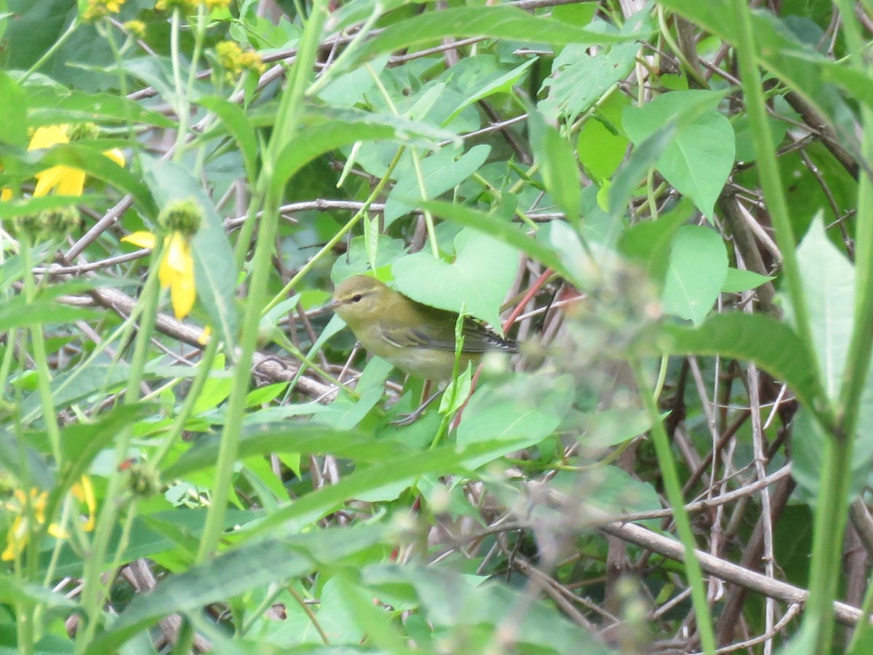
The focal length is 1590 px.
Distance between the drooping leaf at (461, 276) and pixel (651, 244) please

about 46.6cm

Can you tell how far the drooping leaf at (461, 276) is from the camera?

about 111.7cm

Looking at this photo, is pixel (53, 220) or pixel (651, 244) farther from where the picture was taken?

pixel (53, 220)

